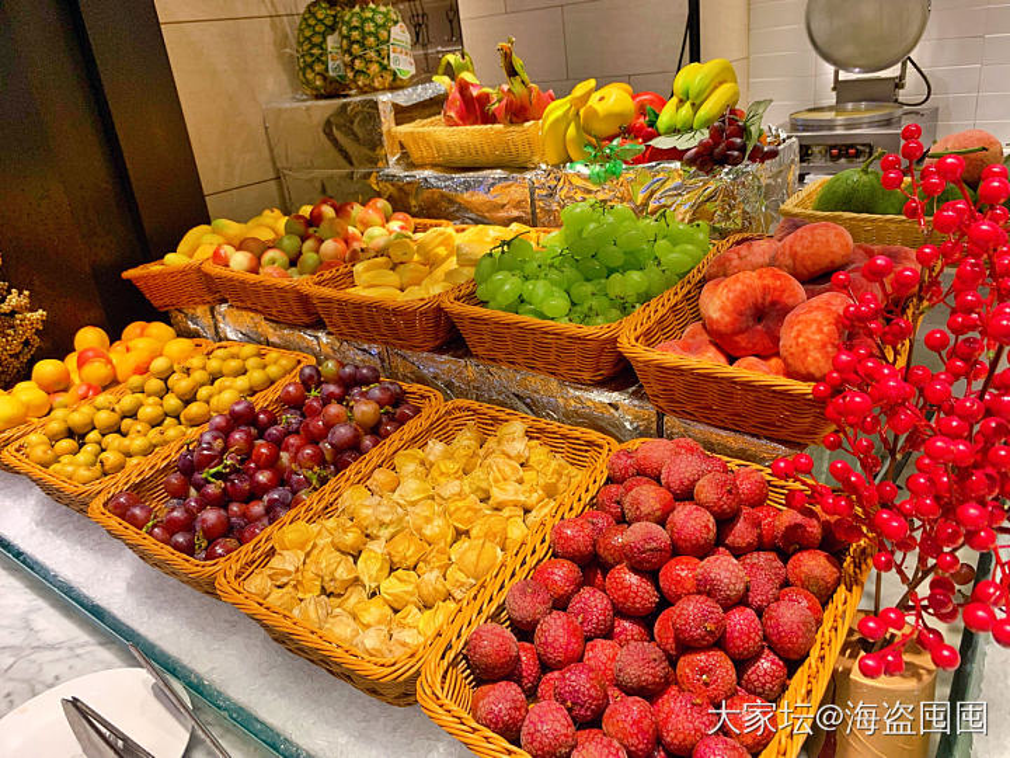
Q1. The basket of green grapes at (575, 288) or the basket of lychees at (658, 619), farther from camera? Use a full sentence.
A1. In this photo, of the basket of green grapes at (575, 288) and the basket of lychees at (658, 619), the more distant one is the basket of green grapes.

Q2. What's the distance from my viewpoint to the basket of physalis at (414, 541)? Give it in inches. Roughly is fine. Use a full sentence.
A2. Seen from the camera, the basket of physalis at (414, 541) lies at a depth of 30 in.

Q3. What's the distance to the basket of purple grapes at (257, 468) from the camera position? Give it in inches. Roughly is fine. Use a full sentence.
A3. Along the camera's viewing axis, the basket of purple grapes at (257, 468) is 34 in out.

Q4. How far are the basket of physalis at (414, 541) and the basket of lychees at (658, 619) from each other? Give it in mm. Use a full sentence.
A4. The Euclidean distance from the basket of physalis at (414, 541) to the basket of lychees at (658, 619) measures 215 mm.

